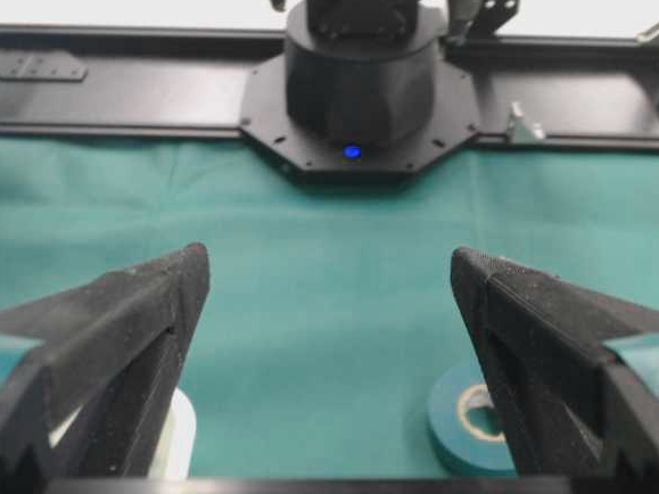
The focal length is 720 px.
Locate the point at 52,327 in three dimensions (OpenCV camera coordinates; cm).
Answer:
(-4.0, 1.2, 10.6)

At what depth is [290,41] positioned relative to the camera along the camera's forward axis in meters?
0.59

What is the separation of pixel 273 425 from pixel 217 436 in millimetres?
33

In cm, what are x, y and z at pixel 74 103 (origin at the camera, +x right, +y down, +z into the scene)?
(-24.3, -13.7, 68.7)

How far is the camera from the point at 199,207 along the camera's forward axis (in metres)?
0.57

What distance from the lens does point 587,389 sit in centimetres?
10.4

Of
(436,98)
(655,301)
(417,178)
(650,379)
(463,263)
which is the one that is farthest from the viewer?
(436,98)

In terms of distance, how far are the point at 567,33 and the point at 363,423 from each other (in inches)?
21.94

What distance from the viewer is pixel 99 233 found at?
0.55 m

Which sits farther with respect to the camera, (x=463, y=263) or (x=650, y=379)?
(x=463, y=263)

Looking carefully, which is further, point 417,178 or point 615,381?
point 417,178

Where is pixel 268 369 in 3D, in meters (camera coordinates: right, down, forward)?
(-0.039, 0.078, 0.460)

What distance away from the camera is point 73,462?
0.12 metres

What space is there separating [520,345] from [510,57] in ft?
2.19

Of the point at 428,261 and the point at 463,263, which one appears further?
the point at 428,261

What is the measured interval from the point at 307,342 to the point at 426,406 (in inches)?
3.47

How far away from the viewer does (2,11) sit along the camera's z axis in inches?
33.26

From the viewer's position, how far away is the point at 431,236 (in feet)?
1.80

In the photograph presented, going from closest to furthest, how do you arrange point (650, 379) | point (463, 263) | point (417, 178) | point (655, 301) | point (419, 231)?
point (650, 379) → point (463, 263) → point (655, 301) → point (419, 231) → point (417, 178)

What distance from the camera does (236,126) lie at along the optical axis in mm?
638

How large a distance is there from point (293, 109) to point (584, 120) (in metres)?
0.27

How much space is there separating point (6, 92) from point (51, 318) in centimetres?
66.9

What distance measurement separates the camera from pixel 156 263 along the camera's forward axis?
14.5 cm
